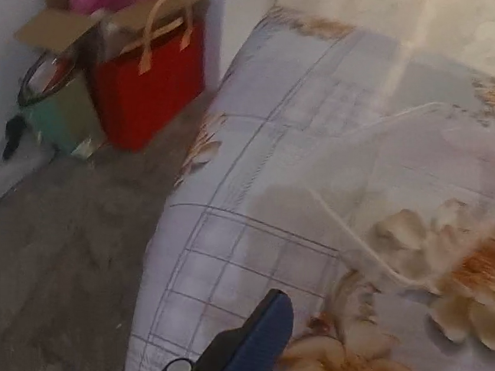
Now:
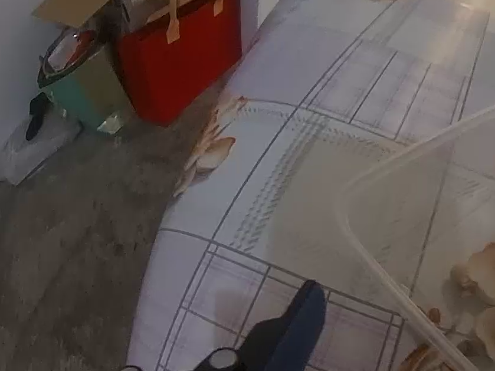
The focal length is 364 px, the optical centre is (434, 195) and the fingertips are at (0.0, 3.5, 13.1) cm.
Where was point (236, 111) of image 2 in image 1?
[220, 124]
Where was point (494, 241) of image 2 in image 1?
[407, 208]
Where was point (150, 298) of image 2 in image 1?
[160, 247]
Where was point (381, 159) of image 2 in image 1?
[326, 154]
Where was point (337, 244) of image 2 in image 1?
[297, 203]
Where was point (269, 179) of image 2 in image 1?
[247, 167]
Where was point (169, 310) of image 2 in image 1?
[175, 252]
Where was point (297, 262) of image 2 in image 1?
[268, 217]
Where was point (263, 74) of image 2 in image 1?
[239, 97]
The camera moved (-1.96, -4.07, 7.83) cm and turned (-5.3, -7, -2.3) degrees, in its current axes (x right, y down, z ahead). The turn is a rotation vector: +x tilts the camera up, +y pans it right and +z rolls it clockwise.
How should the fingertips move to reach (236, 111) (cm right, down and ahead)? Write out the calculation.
In image 1: (220, 124)
Lens distortion: too large to triangulate
Depth ≈ 20.2 cm
Right of the camera ≈ -12.5 cm
Down from the camera ≈ -5.3 cm
From the fingertips = (right, down, depth) - fingertips = (-12.5, -5.3, 20.2) - (0.0, 3.5, 13.1) = (-12.5, -8.8, 7.1) cm
If I closed now, would that point be between the fingertips? no
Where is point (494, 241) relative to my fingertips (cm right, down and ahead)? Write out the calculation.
In image 1: (407, 208)
Lens distortion: small
Corrected for the turn = (407, 208) rotated by (5.3, 7, 2.3) degrees = (452, 174)
Parallax in y = 174 - 241 = -67 px
Pixels from centre = 174 - 195 = -21 px
Depth = (focal length × move down - pixels from centre × move ahead) / parallax = (364 × (-4.07) - (-21) × 7.83) / (-67) = (-1481.48 - (-164.43)) / (-67) = -1317.05 / (-67) = 19.7 cm
Right of the camera = (x - centre x) × depth / focal length = (494 - 434) × 19.7 / 364 = 3.2 cm
Down from the camera = (y - centre y) × depth / focal length = (241 - 195) × 19.7 / 364 = 2.5 cm
From the fingertips = (right, down, depth) - fingertips = (3.2, 2.5, 19.7) - (0.0, 3.5, 13.1) = (3.2, -1.0, 6.6) cm
If I closed now, would that point be between the fingertips? no
